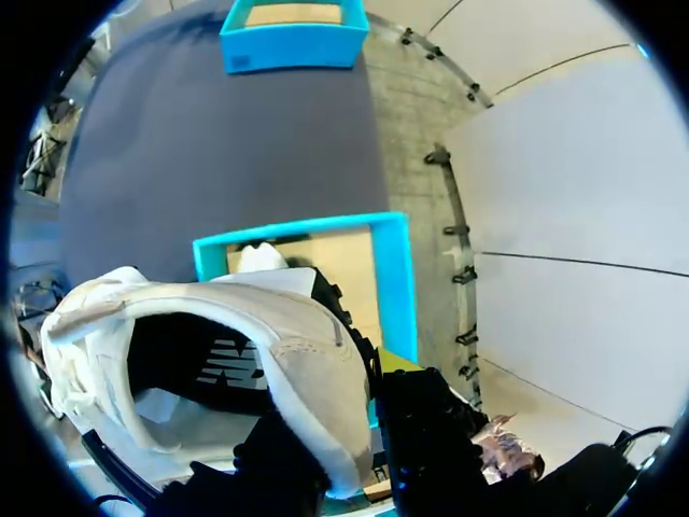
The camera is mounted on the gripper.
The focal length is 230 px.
**I need to know if pixel [489, 341] is closer than 200 centimetres to the camera.**
Yep.

**What distance is pixel [416, 282] from the camera at? A rough figure will do. Don't use digits.**
One hundred forty centimetres.

**Say whether pixel [248, 171] is located less than 30 centimetres from the camera that shot this.**
Nope.

**is pixel [462, 163] nearer to camera compared to pixel [460, 332]**
Yep.

**How far from the camera would you say pixel [518, 395] is? A rough figure will do. Don't use digits.**
One hundred twelve centimetres.

**For this image, determine the depth of pixel [476, 204]. A rough figure will do. Don't use digits.**
One hundred twenty-three centimetres.

